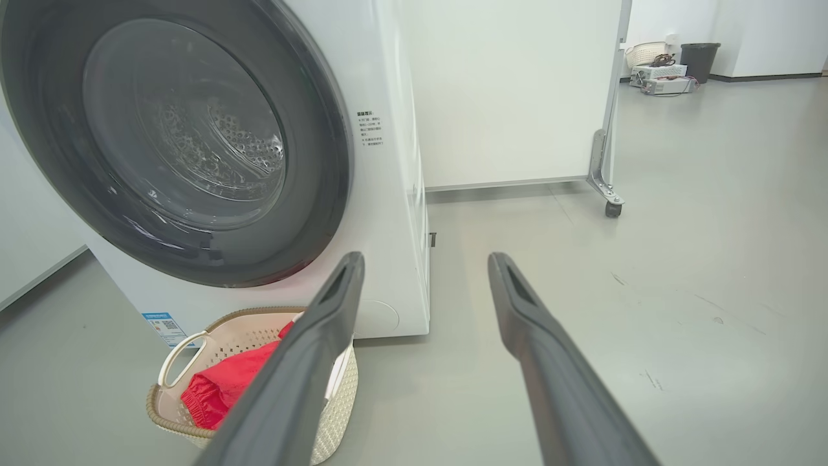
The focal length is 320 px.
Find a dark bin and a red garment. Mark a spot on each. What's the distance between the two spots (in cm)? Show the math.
Dark bin: pixel (697, 52), depth ≈ 232.9 cm
Red garment: pixel (217, 387), depth ≈ 47.8 cm
Difference across the image ≈ 298.7 cm
Depth difference = 232.9 - 47.8 = 185.1 cm
Distance = √(difference across the image² + depth difference²) = √(298.7² + 185.1²) = 351.4 cm
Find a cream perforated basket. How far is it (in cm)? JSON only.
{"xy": [248, 327], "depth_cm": 57.9}
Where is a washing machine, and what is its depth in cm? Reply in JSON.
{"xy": [214, 112], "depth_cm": 44.0}
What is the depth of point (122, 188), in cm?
46.5
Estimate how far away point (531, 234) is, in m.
0.93
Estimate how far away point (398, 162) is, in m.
0.43
